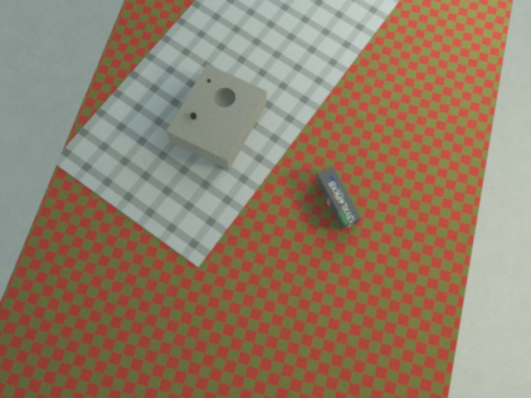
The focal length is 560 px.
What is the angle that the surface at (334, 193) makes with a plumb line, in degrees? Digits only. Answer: 89
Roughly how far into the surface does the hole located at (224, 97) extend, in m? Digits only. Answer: 0.015
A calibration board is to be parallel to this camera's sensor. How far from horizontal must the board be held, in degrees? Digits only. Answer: 17
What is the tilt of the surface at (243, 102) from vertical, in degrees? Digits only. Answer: 90
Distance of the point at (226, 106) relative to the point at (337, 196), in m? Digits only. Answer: 0.252
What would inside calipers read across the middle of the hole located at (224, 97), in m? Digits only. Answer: 0.038
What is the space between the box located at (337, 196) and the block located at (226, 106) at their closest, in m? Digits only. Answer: 0.143
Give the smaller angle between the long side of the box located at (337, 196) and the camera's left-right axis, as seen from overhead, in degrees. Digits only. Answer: 64
